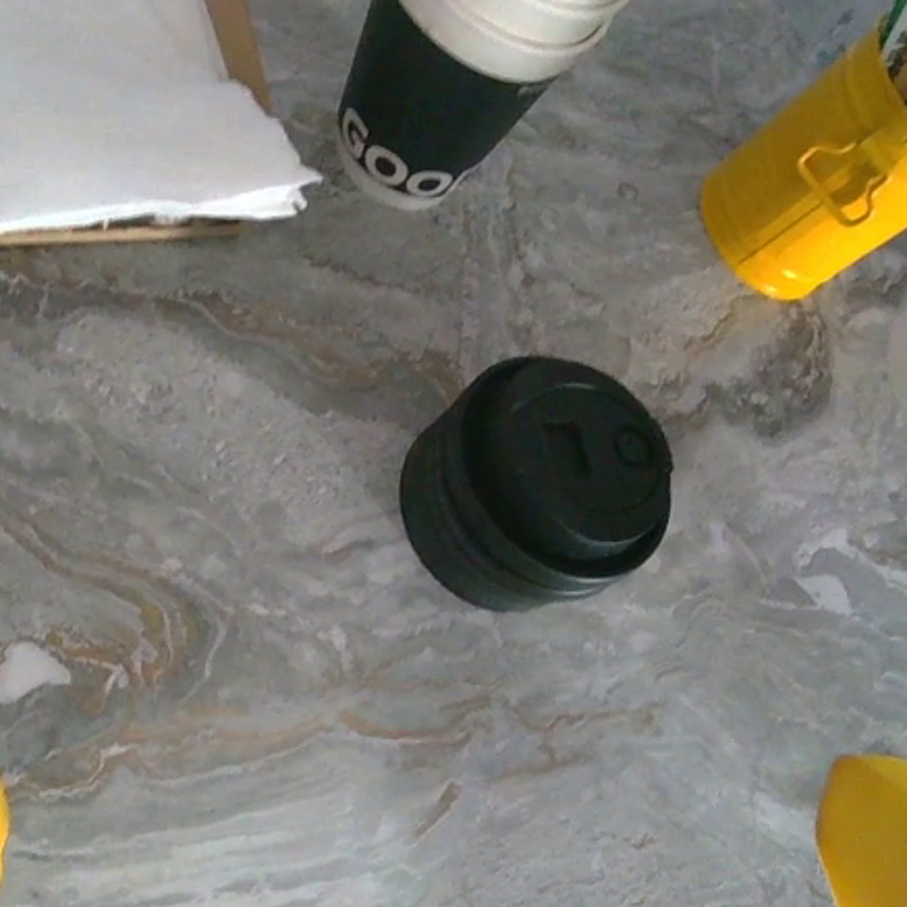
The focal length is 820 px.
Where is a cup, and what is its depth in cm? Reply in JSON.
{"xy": [841, 171], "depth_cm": 38.5}
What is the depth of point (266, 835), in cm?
27.0
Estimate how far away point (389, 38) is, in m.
0.300
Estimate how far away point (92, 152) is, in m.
0.240
